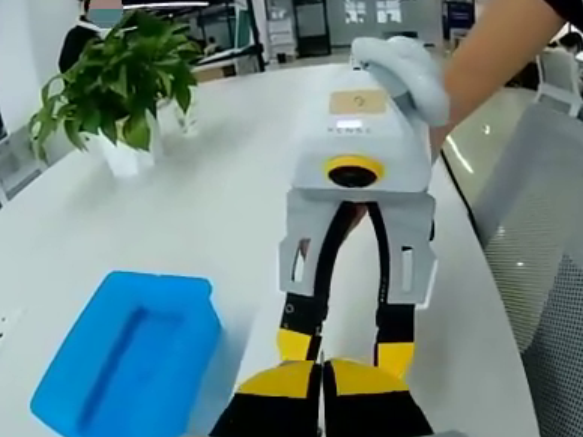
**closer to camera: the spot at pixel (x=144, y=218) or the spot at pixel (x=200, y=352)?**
Pretty sure it's the spot at pixel (x=200, y=352).

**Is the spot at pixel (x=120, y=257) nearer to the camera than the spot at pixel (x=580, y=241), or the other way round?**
The spot at pixel (x=580, y=241), by the look of it.

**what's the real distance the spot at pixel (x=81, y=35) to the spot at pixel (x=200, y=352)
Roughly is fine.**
Around 1646 millimetres, point to point.

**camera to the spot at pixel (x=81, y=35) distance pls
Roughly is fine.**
Looks like 1110 millimetres.

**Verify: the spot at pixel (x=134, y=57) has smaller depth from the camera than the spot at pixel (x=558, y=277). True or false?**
false

